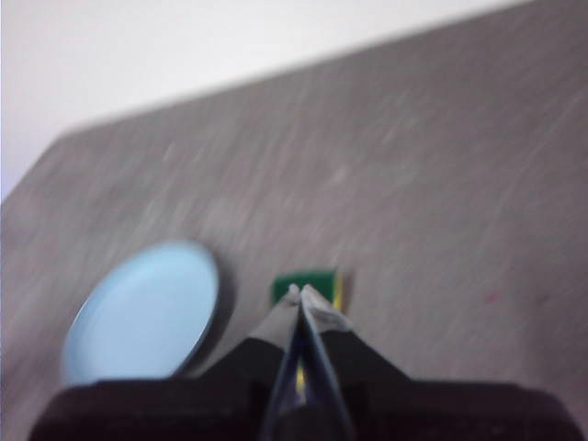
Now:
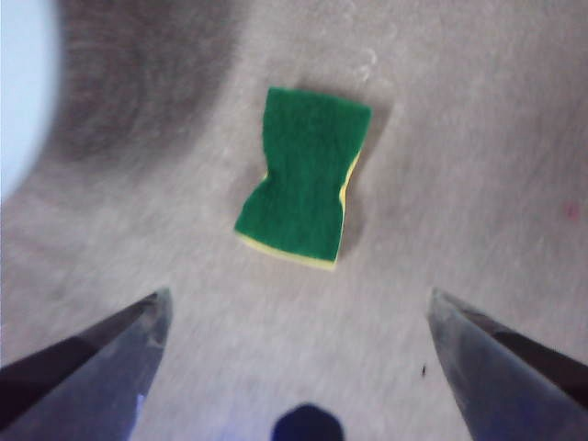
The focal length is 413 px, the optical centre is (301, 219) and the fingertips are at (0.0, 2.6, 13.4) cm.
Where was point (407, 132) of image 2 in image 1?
[369, 282]
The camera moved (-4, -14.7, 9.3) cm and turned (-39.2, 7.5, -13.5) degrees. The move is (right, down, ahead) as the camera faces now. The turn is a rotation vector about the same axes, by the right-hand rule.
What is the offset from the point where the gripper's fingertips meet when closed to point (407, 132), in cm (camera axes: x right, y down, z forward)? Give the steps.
In image 1: (369, 282)
Lens distortion: small
Corrected for the turn = (369, 282) rotated by (39.2, -7.5, 13.5) degrees = (337, -10)
Shift in y = -10 - 132 = -142 px
Pixels from centre = -10 - 219 = -229 px
Depth = (focal length · move down - pixels from centre · move ahead) / shift = (413 · (-14.7) - (-229) · 9.3) / (-142) = (-6071.1 - (-2129.7)) / (-142) = -3941.4 / (-142) = 27.8 cm
Right of the camera = (x - centre x) · depth / focal length = (407 - 301) · 27.8 / 413 = 7.1 cm
Down from the camera = (y - centre y) · depth / focal length = (132 - 219) · 27.8 / 413 = -5.9 cm
Offset = (right, down, depth) - fingertips = (7.1, -5.9, 27.8) - (0.0, 2.6, 13.4) = (7.1, -8.5, 14.4) cm
Would the fingertips close on that exact spot? no
